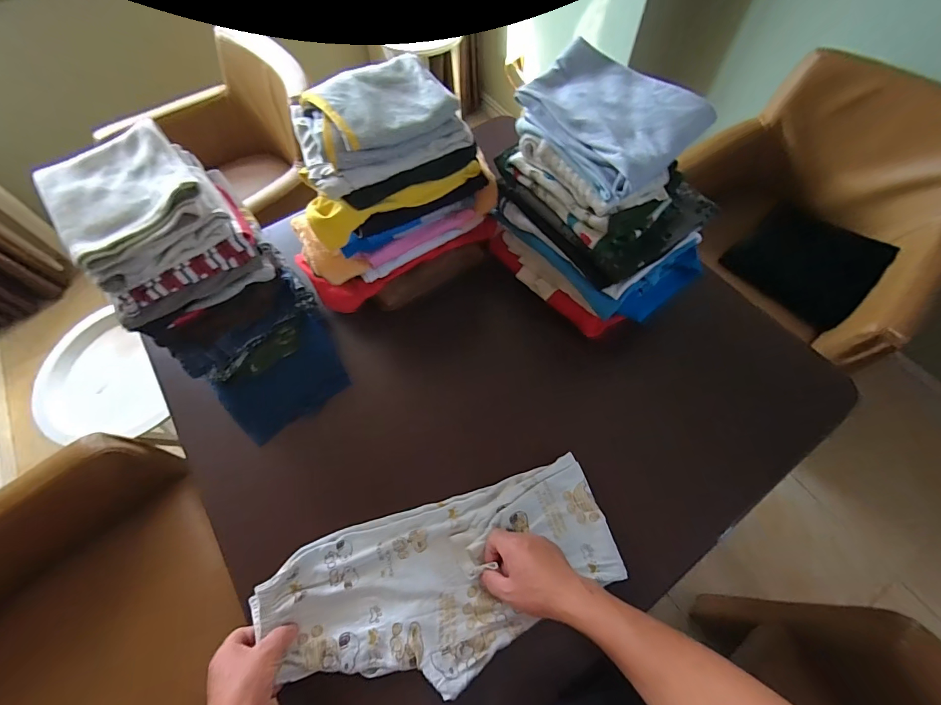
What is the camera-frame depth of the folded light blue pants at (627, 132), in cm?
54.0
